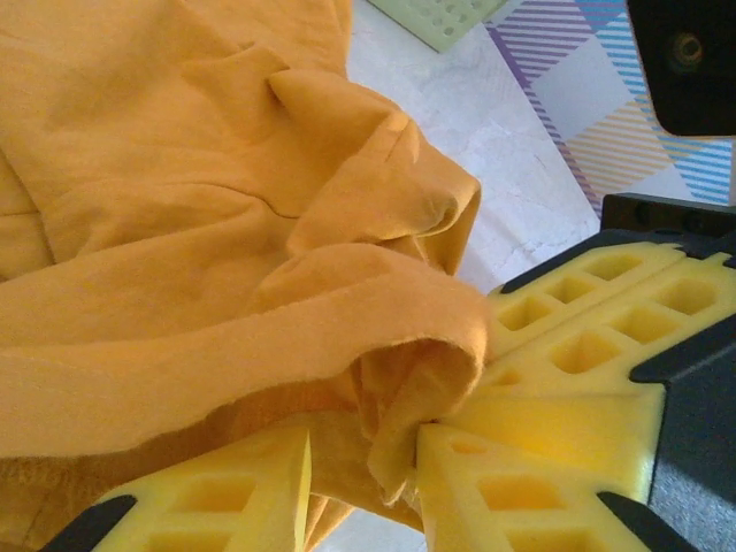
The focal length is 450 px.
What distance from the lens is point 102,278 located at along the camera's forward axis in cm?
13.0

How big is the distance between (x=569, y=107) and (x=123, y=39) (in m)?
0.539

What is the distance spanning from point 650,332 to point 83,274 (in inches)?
5.56

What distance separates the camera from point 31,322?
0.119 m

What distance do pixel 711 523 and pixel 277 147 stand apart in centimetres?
20.8

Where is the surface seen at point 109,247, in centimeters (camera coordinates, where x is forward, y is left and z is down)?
(13.7, 7.7, -0.9)

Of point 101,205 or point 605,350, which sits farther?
point 101,205

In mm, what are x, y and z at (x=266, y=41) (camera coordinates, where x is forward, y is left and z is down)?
(250, 53, -132)

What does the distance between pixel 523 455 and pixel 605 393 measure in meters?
0.017

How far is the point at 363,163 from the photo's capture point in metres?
0.155

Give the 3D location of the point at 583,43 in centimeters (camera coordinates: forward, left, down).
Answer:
(52.8, -26.3, -27.7)

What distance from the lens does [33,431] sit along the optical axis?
9.3 cm

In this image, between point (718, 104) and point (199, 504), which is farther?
point (718, 104)

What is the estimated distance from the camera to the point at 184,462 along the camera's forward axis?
0.075m

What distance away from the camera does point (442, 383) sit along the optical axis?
3.30 inches

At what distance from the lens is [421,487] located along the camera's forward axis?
8.7 cm

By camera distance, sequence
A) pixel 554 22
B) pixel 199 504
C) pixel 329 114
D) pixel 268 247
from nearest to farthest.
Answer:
pixel 199 504
pixel 268 247
pixel 329 114
pixel 554 22

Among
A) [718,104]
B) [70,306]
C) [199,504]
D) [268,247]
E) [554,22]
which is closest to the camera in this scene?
[199,504]

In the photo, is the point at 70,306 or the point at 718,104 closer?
the point at 718,104

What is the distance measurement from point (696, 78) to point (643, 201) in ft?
0.114

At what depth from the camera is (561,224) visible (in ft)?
1.440

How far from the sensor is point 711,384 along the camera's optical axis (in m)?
0.070
